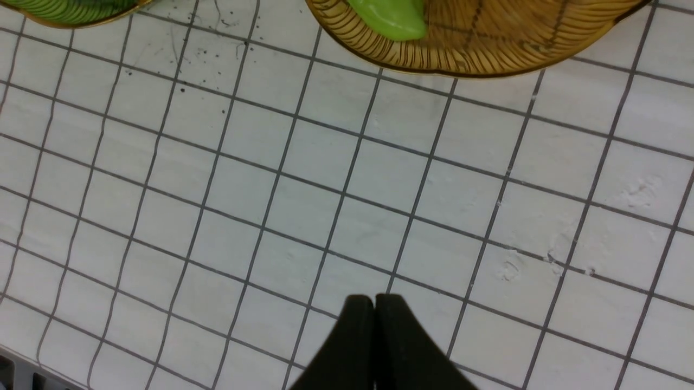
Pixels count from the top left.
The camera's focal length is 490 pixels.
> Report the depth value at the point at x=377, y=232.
12.5 in
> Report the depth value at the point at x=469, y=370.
12.1 in
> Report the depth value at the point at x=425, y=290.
12.3 in
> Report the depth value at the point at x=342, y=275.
12.7 in
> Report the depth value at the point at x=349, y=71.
12.9 in
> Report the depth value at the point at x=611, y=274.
11.6 in
